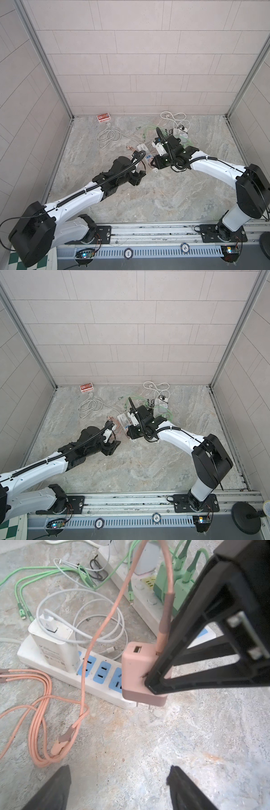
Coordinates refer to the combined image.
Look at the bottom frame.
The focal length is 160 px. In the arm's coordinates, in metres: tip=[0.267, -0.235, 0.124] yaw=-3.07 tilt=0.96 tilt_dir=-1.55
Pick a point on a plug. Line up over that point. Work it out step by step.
Plug: at (139, 673)
Spot straight below the gripper: (111, 774)
Gap right in the image ≈ 0.017 m
Gap up in the image ≈ 0.067 m
Image right, in the arm's axes = (cos(yaw), sin(yaw)) = (cos(-3.07), sin(-3.07)) = (-0.997, -0.072)
Image up, in the arm's axes = (-sin(yaw), cos(yaw)) = (0.072, -0.997)
Move = gap right · image right + gap up · image up = 0.017 · (-0.997, -0.072) + 0.067 · (0.072, -0.997) = (-0.012, -0.068) m
Goal = tip + move = (0.267, -0.235) + (-0.012, -0.068) = (0.255, -0.303) m
Distance to move = √((-0.012)² + (-0.068)²) = 0.069 m
Lined up before the move (within 0.02 m)? 0.069 ≥ 0.02, so no
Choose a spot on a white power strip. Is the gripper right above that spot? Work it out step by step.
White power strip: at (58, 670)
Spot straight below the gripper: (111, 774)
Gap right in the image ≈ -0.078 m
Gap up in the image ≈ 0.120 m
Image right, in the arm's axes = (cos(yaw), sin(yaw)) = (cos(-3.07), sin(-3.07)) = (-0.997, -0.072)
Image up, in the arm's axes = (-sin(yaw), cos(yaw)) = (0.072, -0.997)
Move = gap right · image right + gap up · image up = -0.078 · (-0.997, -0.072) + 0.120 · (0.072, -0.997) = (0.086, -0.114) m
Goal = tip + move = (0.267, -0.235) + (0.086, -0.114) = (0.353, -0.349) m
Distance to move = √(0.086² + (-0.114)²) = 0.143 m
Lined up (within 0.02 m)? 0.143 ≥ 0.02, so no
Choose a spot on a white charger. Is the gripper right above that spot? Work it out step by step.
White charger: at (56, 644)
Spot straight below the gripper: (111, 774)
Gap right in the image ≈ -0.065 m
Gap up in the image ≈ 0.116 m
Image right, in the arm's axes = (cos(yaw), sin(yaw)) = (cos(-3.07), sin(-3.07)) = (-0.997, -0.072)
Image up, in the arm's axes = (-sin(yaw), cos(yaw)) = (0.072, -0.997)
Move = gap right · image right + gap up · image up = -0.065 · (-0.997, -0.072) + 0.116 · (0.072, -0.997) = (0.073, -0.111) m
Goal = tip + move = (0.267, -0.235) + (0.073, -0.111) = (0.340, -0.346) m
Distance to move = √(0.073² + (-0.111)²) = 0.133 m
Lined up (within 0.02 m)? 0.133 ≥ 0.02, so no
